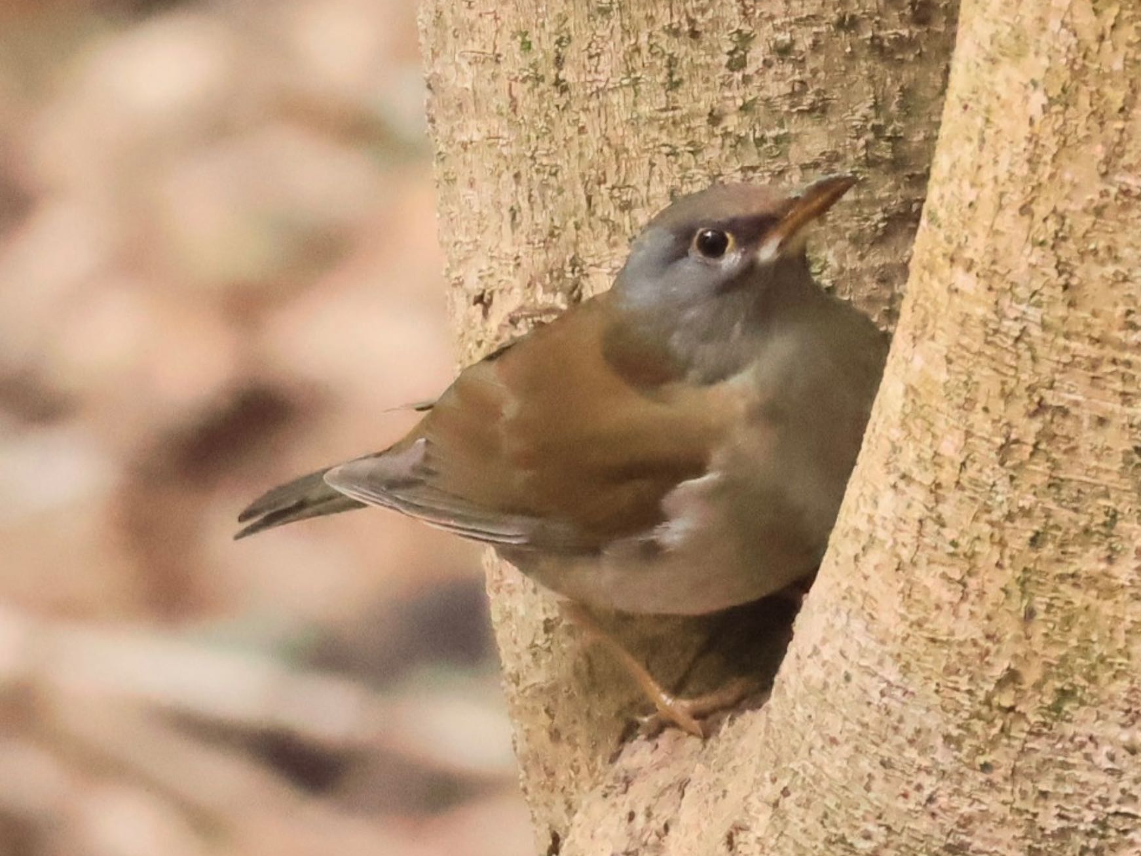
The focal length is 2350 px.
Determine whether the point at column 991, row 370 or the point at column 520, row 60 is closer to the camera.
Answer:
the point at column 991, row 370
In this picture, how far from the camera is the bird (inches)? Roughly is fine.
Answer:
around 22 inches
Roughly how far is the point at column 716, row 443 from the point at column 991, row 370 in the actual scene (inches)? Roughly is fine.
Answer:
around 5 inches
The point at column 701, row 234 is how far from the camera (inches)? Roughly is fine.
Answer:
around 22 inches
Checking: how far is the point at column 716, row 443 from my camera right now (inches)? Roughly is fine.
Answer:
around 22 inches
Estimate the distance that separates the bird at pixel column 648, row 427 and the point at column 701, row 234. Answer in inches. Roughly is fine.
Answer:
around 2 inches
